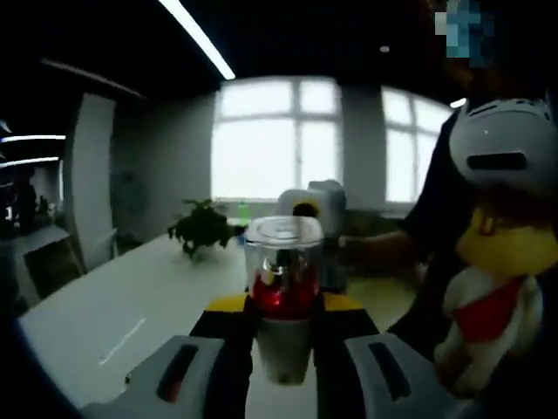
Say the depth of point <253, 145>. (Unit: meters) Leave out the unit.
2.37

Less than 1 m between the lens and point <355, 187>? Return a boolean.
false

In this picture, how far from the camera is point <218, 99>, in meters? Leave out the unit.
2.27

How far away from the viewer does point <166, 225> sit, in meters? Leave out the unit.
2.55

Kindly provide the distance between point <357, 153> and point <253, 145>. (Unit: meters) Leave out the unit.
1.40

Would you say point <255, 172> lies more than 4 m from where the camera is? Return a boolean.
false

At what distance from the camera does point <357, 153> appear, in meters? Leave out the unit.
2.28

